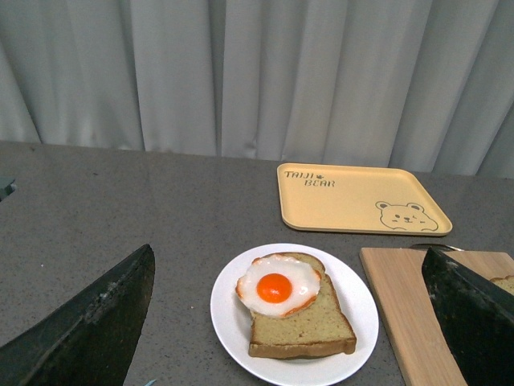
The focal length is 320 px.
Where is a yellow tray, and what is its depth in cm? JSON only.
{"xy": [324, 197], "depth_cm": 63.7}
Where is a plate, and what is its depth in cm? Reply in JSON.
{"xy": [229, 314], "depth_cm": 37.0}
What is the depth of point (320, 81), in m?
0.644
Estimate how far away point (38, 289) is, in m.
0.414
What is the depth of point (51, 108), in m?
0.720
